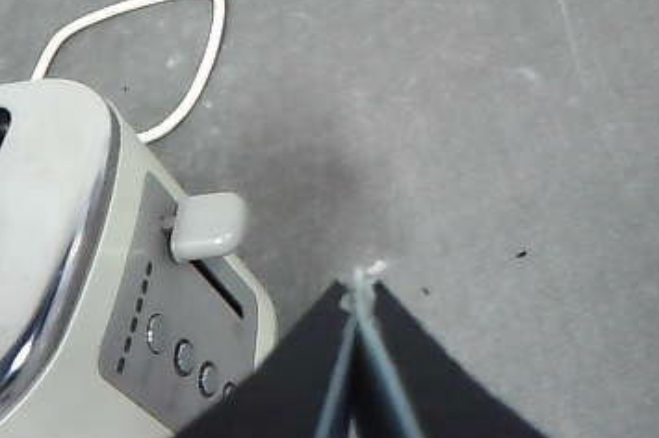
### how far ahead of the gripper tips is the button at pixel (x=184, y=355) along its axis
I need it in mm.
153 millimetres

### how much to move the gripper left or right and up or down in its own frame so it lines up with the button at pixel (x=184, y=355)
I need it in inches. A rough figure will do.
3 inches to the left / 5 inches down

